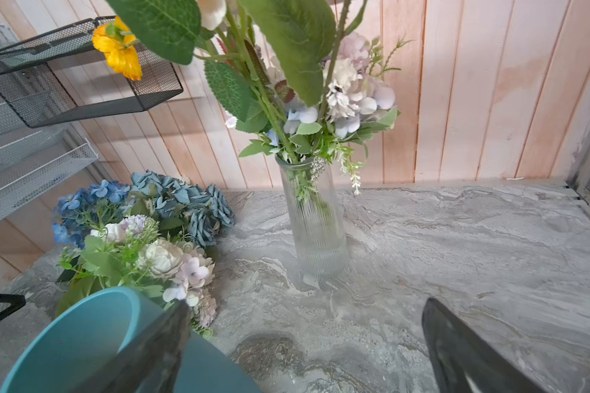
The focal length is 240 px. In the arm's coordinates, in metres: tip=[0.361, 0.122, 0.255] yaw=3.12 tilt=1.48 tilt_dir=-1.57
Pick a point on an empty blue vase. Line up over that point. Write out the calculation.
Empty blue vase: at (74, 336)
Where the gripper would land: below the image
Gap right in the image ≈ -0.161 m
Gap up in the image ≈ 0.027 m
Image right, in the arm's axes = (cos(yaw), sin(yaw)) = (cos(3.12), sin(3.12)) = (-1.000, 0.022)
Image up, in the arm's axes = (-sin(yaw), cos(yaw)) = (-0.022, -1.000)
Move = gap right * image right + gap up * image up = -0.161 * (-1.000, 0.022) + 0.027 * (-0.022, -1.000) = (0.160, -0.031) m
Goal = tip + move = (0.361, 0.122) + (0.160, -0.031) = (0.521, 0.091) m
Distance to move = sqrt(0.160^2 + (-0.031)^2) = 0.163 m
Lined up to begin with (within 0.02 m)? 0.163 >= 0.02, so no
